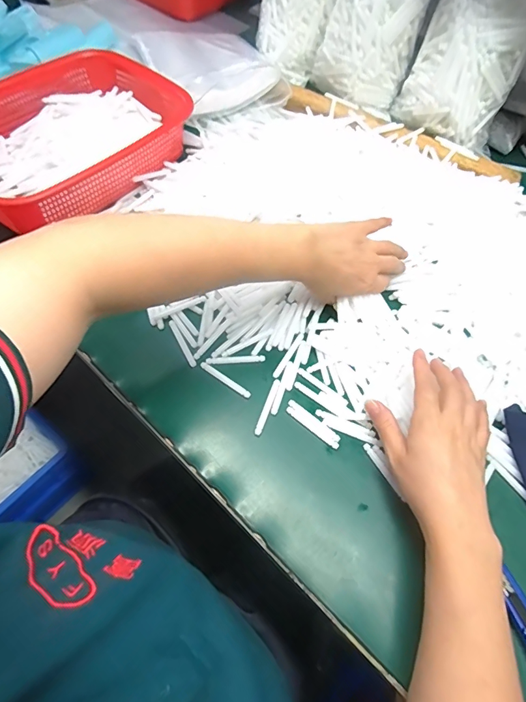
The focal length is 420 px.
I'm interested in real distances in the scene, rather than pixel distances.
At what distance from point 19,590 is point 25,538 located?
0.075ft

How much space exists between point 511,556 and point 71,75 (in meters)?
0.749

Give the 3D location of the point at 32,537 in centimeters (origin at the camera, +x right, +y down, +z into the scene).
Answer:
(-11.9, 9.7, 22.5)

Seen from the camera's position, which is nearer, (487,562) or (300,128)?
(487,562)

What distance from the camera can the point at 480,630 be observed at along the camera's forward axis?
0.273 metres

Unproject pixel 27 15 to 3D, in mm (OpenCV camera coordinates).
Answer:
(-379, -544, 690)

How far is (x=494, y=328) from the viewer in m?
0.449

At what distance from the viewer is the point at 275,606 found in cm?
49.5

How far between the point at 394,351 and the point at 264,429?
0.159 m

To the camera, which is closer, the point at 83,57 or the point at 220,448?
the point at 220,448

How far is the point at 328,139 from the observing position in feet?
1.949

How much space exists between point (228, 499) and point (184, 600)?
0.341 feet

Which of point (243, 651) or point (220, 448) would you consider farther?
point (220, 448)

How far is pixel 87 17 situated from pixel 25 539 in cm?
89.7

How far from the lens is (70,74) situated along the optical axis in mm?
570

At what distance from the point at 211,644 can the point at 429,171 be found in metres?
0.582

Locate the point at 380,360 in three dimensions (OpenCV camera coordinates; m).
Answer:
(0.122, 0.009, 0.426)

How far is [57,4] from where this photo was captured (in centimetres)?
74.7

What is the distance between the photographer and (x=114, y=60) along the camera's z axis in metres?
0.585

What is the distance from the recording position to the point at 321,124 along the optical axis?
60.9cm

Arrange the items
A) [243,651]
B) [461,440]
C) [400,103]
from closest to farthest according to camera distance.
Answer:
1. [243,651]
2. [461,440]
3. [400,103]

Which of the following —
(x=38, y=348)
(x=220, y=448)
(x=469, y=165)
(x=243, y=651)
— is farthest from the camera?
(x=469, y=165)

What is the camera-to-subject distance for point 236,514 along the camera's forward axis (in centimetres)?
35.6
